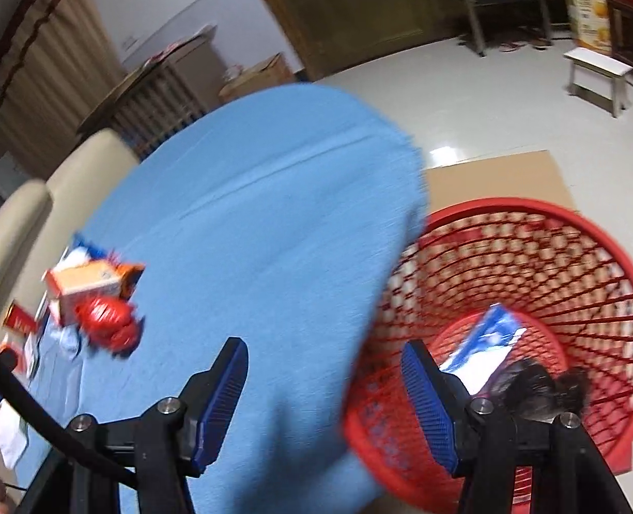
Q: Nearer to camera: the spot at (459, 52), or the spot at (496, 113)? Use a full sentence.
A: When the spot at (459, 52) and the spot at (496, 113) are compared by distance to the camera, the closer is the spot at (496, 113).
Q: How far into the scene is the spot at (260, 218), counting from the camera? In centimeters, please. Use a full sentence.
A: The range from the camera to the spot at (260, 218) is 28.8 cm.
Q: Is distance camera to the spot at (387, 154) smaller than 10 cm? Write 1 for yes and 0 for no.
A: 0
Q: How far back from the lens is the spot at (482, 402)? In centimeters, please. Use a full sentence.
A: By my estimate, the spot at (482, 402) is 7.2 cm from the camera.
